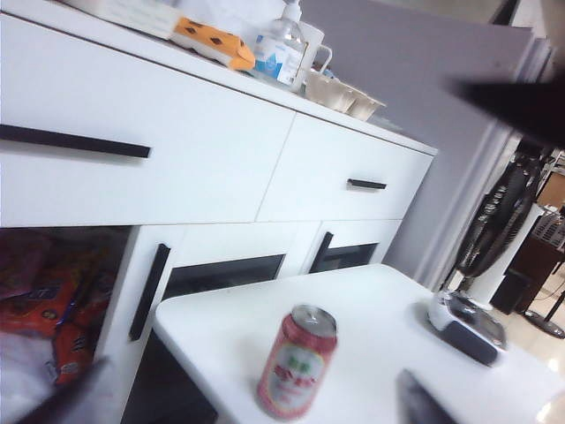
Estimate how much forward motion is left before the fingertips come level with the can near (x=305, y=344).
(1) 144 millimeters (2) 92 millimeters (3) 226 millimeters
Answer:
3
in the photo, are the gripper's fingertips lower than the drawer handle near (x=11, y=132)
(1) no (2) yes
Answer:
2
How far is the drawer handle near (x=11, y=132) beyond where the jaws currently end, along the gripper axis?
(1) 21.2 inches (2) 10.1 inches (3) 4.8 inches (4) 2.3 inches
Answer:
2
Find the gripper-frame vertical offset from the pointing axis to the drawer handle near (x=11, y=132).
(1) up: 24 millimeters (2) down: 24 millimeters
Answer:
2
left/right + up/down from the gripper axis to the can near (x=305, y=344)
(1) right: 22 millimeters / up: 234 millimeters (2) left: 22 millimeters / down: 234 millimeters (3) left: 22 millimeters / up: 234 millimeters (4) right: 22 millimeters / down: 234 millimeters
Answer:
4
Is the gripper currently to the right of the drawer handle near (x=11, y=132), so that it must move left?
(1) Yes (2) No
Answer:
1
